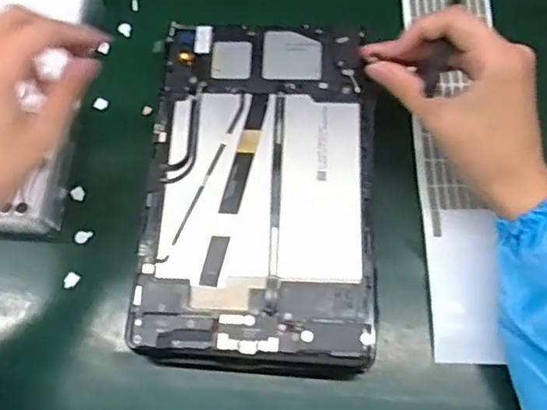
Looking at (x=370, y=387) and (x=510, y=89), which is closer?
(x=510, y=89)

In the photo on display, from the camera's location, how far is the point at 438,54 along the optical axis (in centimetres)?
36.9

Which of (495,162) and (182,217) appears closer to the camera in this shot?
(495,162)

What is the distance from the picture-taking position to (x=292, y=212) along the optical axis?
39.4 centimetres

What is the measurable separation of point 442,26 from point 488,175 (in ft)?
0.31

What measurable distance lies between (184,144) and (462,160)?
7.27 inches

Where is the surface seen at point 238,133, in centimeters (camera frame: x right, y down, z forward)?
(-2.5, -5.0, 41.5)

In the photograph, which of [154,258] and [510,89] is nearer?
[510,89]

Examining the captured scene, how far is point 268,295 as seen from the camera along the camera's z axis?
14.64 inches

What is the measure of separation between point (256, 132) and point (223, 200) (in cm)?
5.4

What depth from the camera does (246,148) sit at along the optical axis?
410 mm

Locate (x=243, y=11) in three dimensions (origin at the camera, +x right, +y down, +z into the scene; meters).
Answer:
(-0.027, -0.174, 0.532)

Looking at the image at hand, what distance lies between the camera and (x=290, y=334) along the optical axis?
0.36 meters

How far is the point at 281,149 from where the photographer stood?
15.92 inches

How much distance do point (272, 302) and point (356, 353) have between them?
59 mm

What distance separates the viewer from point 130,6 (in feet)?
1.66

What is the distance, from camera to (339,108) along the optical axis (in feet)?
1.37

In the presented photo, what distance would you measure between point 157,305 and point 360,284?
12.8 centimetres

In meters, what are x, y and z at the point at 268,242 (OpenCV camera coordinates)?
(-0.003, 0.024, 0.385)

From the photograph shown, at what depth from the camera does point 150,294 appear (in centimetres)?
37.5

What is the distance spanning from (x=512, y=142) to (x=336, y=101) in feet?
0.40
